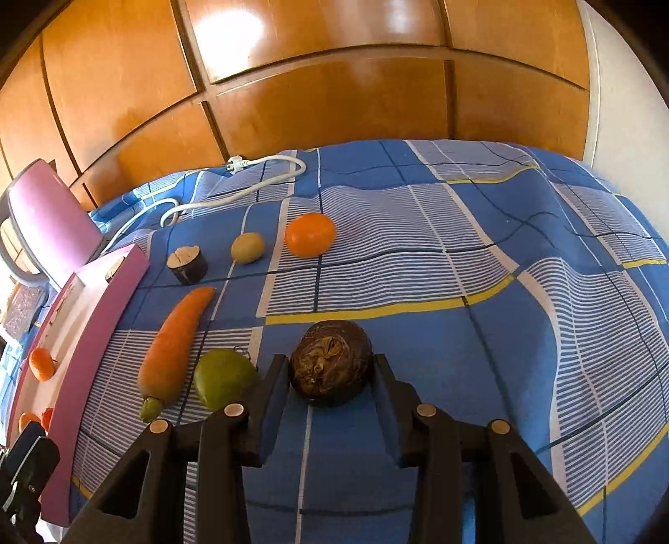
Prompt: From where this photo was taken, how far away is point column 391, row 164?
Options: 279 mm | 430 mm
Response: 279 mm

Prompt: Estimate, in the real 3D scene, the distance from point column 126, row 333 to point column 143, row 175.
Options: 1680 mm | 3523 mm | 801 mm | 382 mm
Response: 382 mm

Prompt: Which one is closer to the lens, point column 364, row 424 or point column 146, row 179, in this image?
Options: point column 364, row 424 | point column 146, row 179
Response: point column 364, row 424

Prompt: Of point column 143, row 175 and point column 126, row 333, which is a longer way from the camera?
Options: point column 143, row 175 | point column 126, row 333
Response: point column 143, row 175

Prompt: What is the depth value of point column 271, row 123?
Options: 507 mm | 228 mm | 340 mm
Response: 340 mm

